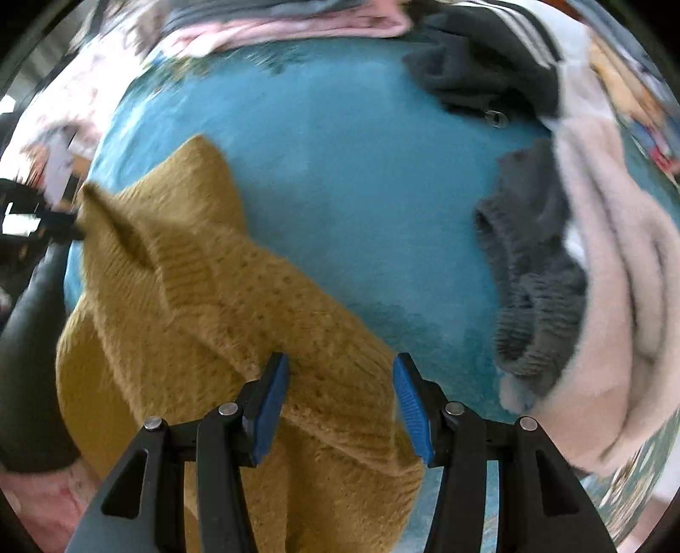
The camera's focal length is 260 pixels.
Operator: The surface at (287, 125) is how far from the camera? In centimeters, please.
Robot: 19.0 centimeters.
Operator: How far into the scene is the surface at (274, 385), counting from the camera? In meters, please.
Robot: 0.091 meters.
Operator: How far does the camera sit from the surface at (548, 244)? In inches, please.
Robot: 5.6 inches.
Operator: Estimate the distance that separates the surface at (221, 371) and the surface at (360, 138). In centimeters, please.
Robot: 20.1 centimeters.
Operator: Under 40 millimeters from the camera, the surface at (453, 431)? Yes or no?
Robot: No.
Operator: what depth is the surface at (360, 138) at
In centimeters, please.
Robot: 19.3 centimeters.
